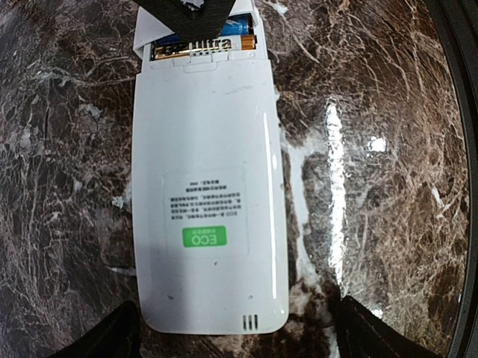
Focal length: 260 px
How long is the small green sticker at (210, 236) in actual size in millimetres? Roughly is fine.
14 millimeters
Not the pixel distance, the real one: how far is the small green sticker at (210, 236) from the blue battery at (236, 25)?
(A) 85 millimeters
(B) 130 millimeters
A
How far into the scene is the blue battery at (236, 25), counting from the camera?
(A) 95 millimeters
(B) 61 millimeters
A
